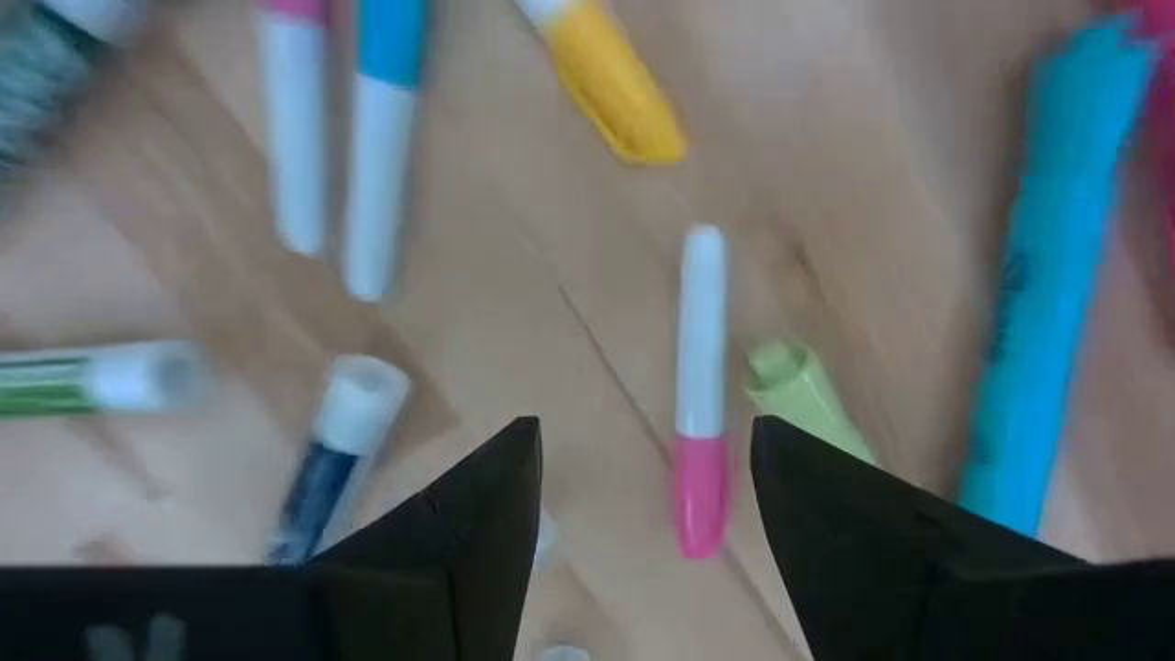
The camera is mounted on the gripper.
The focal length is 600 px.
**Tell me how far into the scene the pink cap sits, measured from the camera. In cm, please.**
15.2 cm

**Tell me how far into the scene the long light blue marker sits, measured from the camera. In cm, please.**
12.8 cm

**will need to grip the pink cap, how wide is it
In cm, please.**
1.3 cm

